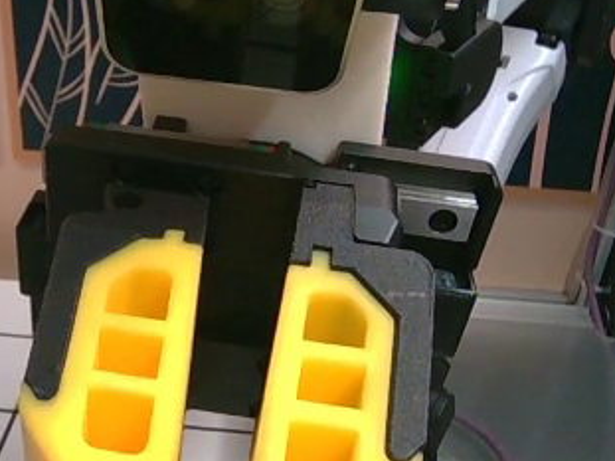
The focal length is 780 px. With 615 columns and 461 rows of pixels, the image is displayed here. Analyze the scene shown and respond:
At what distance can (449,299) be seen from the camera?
17.4cm

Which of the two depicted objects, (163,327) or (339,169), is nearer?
(163,327)

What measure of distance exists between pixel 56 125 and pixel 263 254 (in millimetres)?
633

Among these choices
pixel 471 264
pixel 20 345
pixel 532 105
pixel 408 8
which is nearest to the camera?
pixel 408 8

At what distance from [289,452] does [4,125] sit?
69.7 cm

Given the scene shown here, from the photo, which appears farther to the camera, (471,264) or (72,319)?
(471,264)

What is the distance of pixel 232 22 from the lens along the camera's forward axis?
13.4cm

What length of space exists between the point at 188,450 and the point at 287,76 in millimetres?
460

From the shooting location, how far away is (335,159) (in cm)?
17.4

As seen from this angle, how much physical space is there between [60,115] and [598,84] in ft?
1.607

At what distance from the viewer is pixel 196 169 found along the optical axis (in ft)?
0.500

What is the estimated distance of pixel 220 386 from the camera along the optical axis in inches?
7.10

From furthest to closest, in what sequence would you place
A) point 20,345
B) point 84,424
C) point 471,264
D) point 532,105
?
point 20,345, point 532,105, point 471,264, point 84,424

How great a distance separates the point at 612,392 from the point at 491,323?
0.122 metres

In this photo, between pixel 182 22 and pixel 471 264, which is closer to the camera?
pixel 182 22

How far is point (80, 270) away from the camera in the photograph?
131 mm

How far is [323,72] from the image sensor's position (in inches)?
5.64

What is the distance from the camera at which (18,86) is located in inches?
28.55

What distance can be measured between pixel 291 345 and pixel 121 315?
2.9 centimetres

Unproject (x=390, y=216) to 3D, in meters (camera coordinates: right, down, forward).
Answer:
(0.015, -0.002, 0.149)

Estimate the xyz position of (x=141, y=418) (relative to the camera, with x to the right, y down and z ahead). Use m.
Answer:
(-0.026, 0.030, 0.121)

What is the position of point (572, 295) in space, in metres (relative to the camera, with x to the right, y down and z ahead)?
(0.257, 0.066, 0.806)

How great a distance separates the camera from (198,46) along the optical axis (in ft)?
0.458
